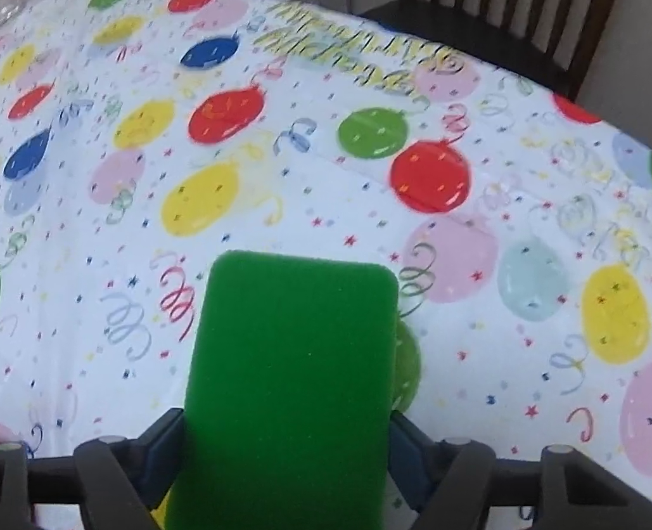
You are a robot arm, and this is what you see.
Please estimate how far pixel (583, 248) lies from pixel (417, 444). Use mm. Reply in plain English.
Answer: Pixel (417, 444) lies at a distance from pixel (583, 248) of about 157 millimeters.
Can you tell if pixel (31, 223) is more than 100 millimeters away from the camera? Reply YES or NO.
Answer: YES
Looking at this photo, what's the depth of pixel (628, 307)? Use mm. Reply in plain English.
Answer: The range from the camera to pixel (628, 307) is 193 millimeters.
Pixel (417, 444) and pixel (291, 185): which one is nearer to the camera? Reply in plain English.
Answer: Comparing pixel (417, 444) and pixel (291, 185), the smaller distance from the camera belongs to pixel (417, 444).
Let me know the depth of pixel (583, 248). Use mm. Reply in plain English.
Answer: The distance between the lens and pixel (583, 248) is 209 millimeters.
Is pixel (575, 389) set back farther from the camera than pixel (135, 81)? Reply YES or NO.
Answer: NO
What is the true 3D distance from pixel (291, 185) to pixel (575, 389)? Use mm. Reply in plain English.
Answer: Pixel (291, 185) and pixel (575, 389) are 167 millimeters apart.
